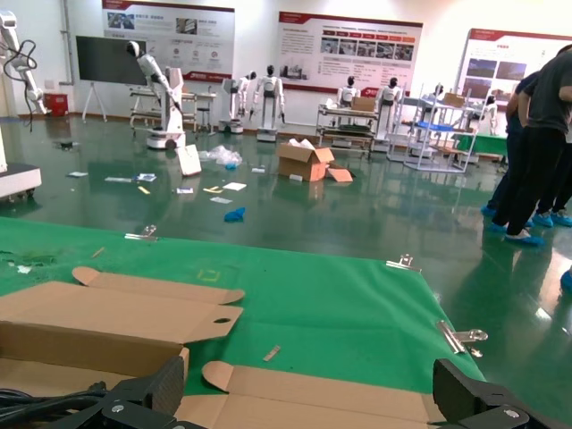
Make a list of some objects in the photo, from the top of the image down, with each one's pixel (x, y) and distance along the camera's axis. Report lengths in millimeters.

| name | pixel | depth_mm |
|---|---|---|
| wall poster board | [198, 40] | 6124 |
| wall poster board | [317, 53] | 5917 |
| black display screen | [100, 59] | 5660 |
| wall poster board | [495, 62] | 5426 |
| white humanoid robot | [272, 86] | 6193 |
| white humanoid robot | [167, 88] | 4881 |
| white humanoid robot | [346, 94] | 5944 |
| white humanoid robot | [389, 95] | 5730 |
| cardboard box | [455, 100] | 5234 |
| red box | [56, 103] | 6206 |
| cardboard box | [358, 104] | 5927 |
| white humanoid robot | [231, 122] | 6445 |
| white plastic bag | [222, 155] | 4989 |
| cardboard box | [307, 164] | 4198 |
| white humanoid robot | [20, 180] | 2795 |
| open brown cardboard box | [57, 338] | 423 |
| cardboard box | [256, 398] | 410 |

